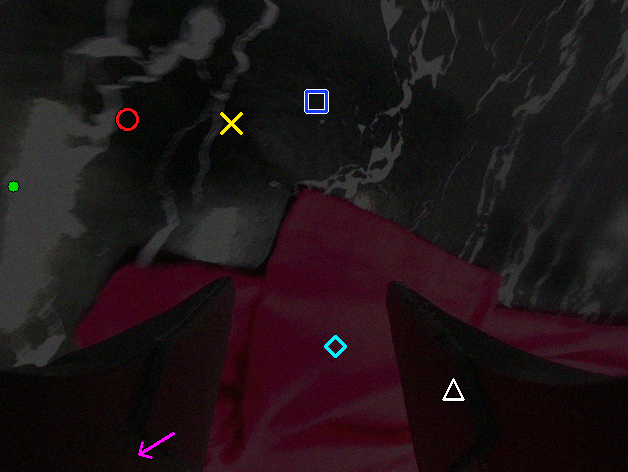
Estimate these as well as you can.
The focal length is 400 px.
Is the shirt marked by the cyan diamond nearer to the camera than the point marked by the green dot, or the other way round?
the point marked by the green dot

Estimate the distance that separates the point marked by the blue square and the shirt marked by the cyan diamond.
13.9 centimeters

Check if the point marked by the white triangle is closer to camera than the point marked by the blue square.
yes

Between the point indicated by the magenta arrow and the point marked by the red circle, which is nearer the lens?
the point indicated by the magenta arrow

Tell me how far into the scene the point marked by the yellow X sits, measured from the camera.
17.4 centimeters

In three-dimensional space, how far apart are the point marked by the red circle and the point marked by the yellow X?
4.2 centimeters

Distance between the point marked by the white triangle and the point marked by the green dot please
16.8 centimeters

